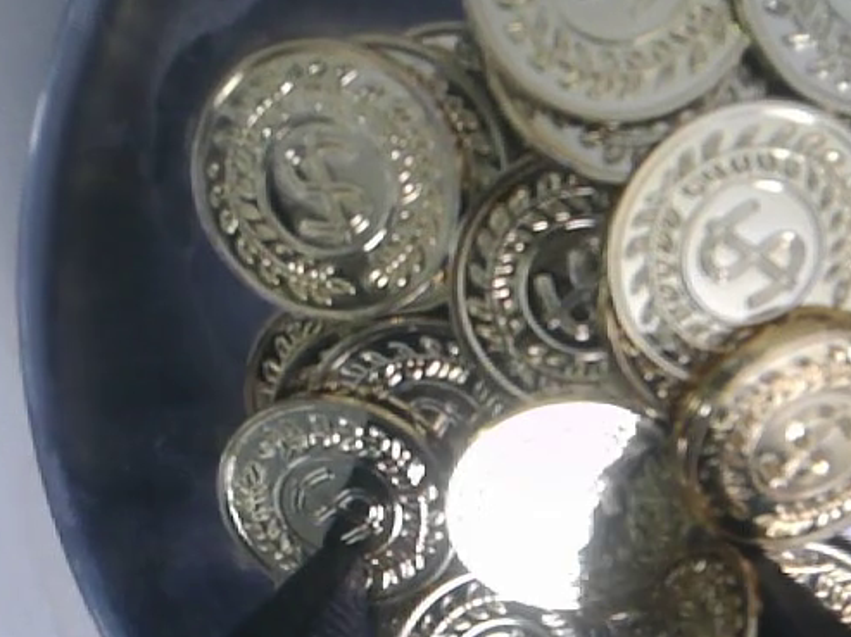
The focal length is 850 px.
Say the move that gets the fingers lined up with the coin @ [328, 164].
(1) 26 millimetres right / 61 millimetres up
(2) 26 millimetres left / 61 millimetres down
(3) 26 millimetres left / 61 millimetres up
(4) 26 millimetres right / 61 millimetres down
(3) 26 millimetres left / 61 millimetres up
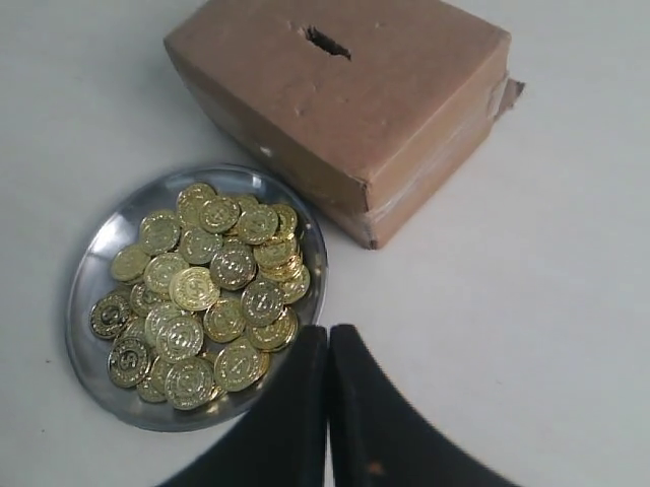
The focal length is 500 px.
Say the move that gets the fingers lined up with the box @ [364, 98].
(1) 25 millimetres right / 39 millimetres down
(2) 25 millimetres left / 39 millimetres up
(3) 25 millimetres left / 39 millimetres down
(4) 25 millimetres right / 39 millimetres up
(4) 25 millimetres right / 39 millimetres up
